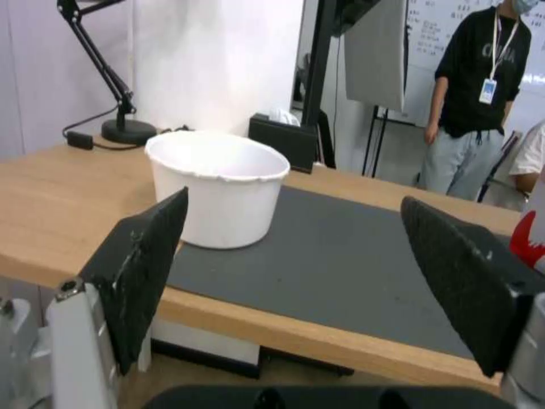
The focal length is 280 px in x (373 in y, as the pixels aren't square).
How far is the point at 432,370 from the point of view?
294mm

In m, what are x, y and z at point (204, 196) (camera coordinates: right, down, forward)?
(-0.089, -0.008, 0.362)

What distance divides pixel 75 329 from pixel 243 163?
489 mm

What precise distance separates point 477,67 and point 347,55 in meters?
0.871

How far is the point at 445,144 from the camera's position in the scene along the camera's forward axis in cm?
200.6

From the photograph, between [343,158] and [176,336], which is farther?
[343,158]

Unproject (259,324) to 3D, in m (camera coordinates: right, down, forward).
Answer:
(-0.015, 0.101, 0.309)

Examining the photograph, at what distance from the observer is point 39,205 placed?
42.2 cm

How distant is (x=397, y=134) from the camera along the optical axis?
2984 millimetres

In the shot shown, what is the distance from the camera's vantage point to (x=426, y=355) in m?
0.307

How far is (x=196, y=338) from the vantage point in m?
1.194

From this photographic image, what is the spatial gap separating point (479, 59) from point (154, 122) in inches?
82.29

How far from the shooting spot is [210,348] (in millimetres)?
1198

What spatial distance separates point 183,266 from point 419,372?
0.294m

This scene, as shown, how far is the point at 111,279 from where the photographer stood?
0.074m

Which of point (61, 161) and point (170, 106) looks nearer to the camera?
point (61, 161)

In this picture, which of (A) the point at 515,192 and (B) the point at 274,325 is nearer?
(B) the point at 274,325

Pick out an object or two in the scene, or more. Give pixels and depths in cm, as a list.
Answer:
- bowl (218, 184): 35.6 cm
